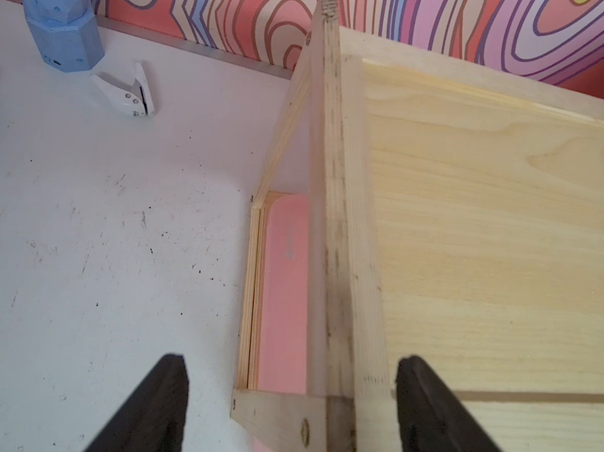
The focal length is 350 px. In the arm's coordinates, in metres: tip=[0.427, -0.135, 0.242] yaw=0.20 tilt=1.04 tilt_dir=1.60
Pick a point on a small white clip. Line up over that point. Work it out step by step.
Small white clip: pixel (128, 90)
Spot straight below the gripper: (216, 396)
Offset right in the picture ≈ -0.126 m
Offset up in the picture ≈ 0.273 m
Picture right, in the arm's axes = (cos(yaw), sin(yaw)) = (cos(0.20), sin(0.20)) = (0.980, 0.199)
Picture up, in the arm's axes = (-sin(yaw), cos(yaw)) = (-0.199, 0.980)
Move = offset right · picture right + offset up · picture up = -0.126 · (0.980, 0.199) + 0.273 · (-0.199, 0.980) = (-0.178, 0.242) m
New position = tip + move = (0.427, -0.135) + (-0.178, 0.242) = (0.249, 0.107) m
Distance to move = √((-0.178)² + 0.242²) = 0.300 m
Already lined up (within 0.02 m)? 0.300 ≥ 0.02, so no
